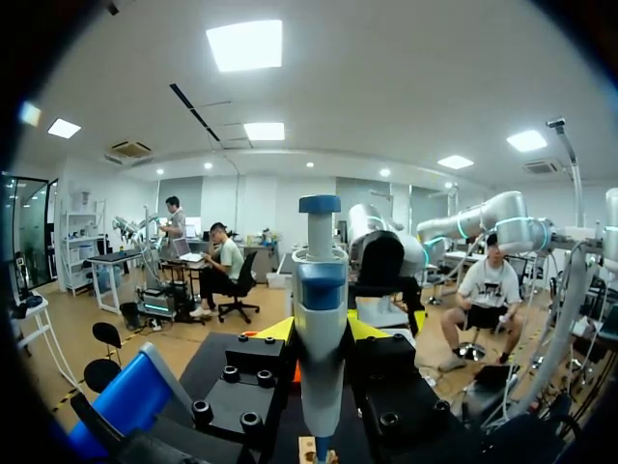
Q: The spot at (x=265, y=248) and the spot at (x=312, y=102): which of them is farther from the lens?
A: the spot at (x=265, y=248)
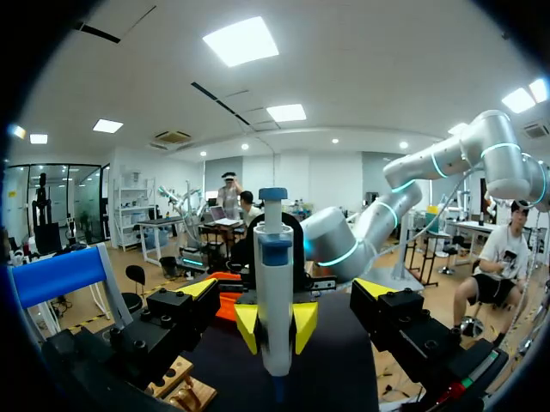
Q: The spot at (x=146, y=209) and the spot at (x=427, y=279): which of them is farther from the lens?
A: the spot at (x=146, y=209)
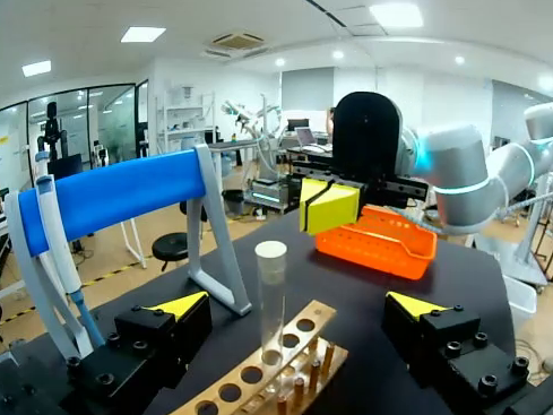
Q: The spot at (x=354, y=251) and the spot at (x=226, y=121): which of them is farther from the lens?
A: the spot at (x=226, y=121)
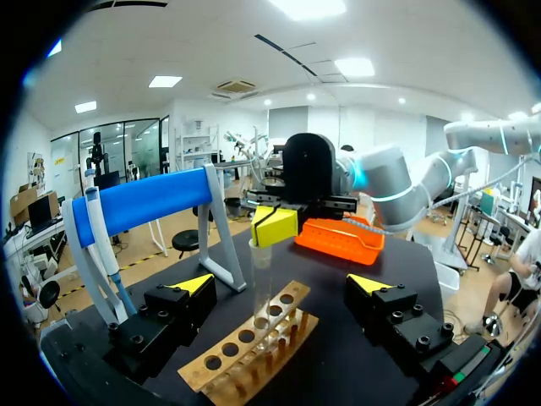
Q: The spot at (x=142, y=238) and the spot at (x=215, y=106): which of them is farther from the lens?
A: the spot at (x=215, y=106)
